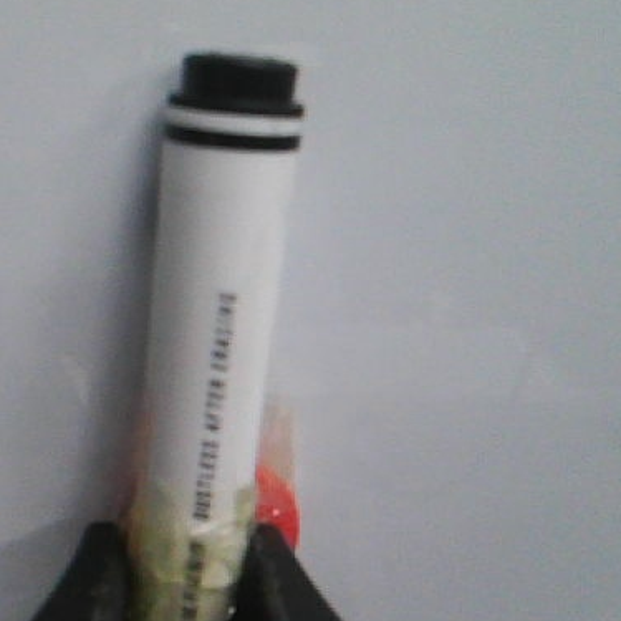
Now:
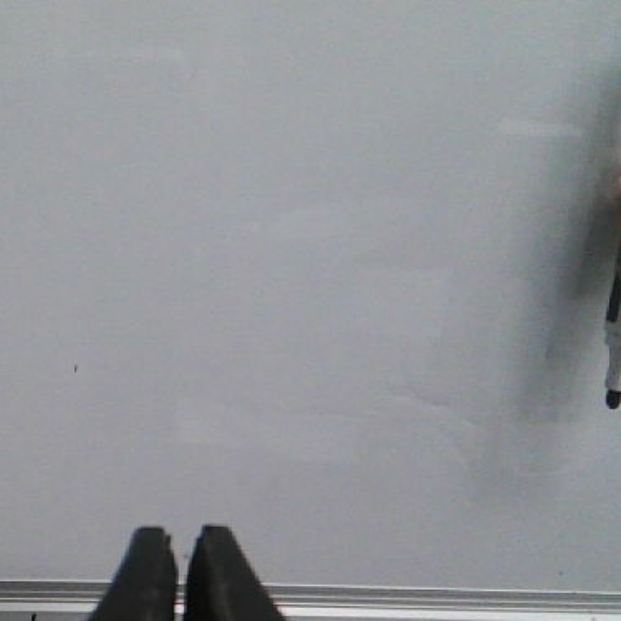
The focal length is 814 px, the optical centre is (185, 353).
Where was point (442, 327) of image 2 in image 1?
out of view
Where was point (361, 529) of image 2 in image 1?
out of view
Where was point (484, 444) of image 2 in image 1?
out of view
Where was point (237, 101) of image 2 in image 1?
out of view
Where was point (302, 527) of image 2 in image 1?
out of view
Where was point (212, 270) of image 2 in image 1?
out of view
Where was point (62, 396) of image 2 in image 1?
out of view
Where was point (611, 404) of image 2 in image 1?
out of view
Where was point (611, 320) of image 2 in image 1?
out of view
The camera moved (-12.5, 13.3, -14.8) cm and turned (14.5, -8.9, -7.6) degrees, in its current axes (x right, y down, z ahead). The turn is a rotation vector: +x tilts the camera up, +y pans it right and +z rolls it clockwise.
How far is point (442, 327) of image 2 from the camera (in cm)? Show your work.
In image 1: out of view, so can't triangulate
Depth ≈ 27.6 cm
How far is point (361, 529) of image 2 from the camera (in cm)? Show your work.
In image 1: out of view, so can't triangulate
Depth ≈ 30.0 cm
